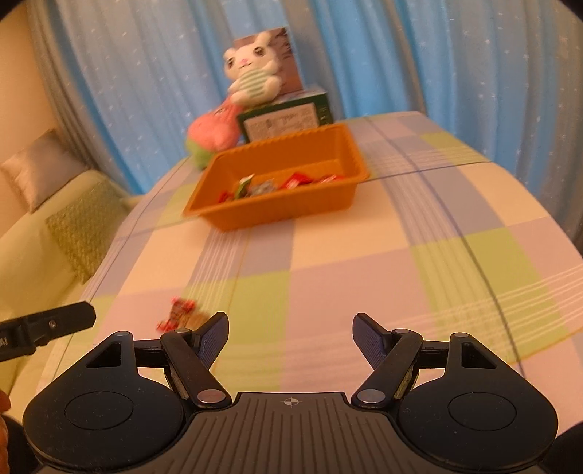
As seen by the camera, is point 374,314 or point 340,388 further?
point 374,314

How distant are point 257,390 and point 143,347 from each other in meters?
0.174

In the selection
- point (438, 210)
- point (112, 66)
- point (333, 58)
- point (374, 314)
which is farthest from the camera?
point (112, 66)

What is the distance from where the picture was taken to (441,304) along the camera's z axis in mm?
238

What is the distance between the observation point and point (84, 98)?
97.7 cm

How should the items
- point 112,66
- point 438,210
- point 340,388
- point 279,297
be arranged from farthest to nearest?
1. point 112,66
2. point 438,210
3. point 279,297
4. point 340,388

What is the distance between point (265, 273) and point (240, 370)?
131 millimetres

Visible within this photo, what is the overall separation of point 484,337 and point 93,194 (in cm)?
148.8

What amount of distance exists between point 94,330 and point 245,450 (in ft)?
1.415

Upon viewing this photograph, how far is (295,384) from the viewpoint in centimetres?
22.2

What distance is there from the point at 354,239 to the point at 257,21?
827 mm

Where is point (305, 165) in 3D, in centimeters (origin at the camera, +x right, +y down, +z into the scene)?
(3.1, -17.1, 51.8)

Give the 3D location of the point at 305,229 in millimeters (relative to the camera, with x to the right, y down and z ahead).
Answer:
(22, -32, 384)

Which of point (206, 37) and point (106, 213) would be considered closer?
point (206, 37)

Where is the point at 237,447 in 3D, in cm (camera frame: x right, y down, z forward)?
(-1.0, 3.7, 4.2)

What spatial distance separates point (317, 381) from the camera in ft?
0.722

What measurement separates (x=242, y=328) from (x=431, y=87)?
2.835 ft

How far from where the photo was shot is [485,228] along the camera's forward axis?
29.0cm

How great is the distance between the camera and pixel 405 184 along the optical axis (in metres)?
0.405

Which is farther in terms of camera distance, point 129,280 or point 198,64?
point 198,64

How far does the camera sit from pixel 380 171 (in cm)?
45.2

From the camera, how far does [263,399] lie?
2.20 inches

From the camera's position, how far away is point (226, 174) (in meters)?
0.527
